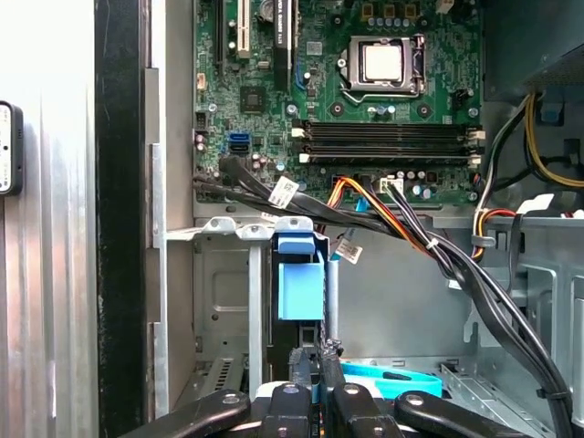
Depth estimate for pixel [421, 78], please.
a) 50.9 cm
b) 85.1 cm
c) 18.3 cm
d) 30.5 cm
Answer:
d
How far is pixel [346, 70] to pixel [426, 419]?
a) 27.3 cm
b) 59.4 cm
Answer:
a
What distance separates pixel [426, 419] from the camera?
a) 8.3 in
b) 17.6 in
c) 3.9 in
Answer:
c
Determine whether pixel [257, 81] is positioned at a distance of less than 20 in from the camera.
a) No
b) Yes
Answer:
b
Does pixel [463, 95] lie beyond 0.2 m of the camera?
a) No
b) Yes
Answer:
b
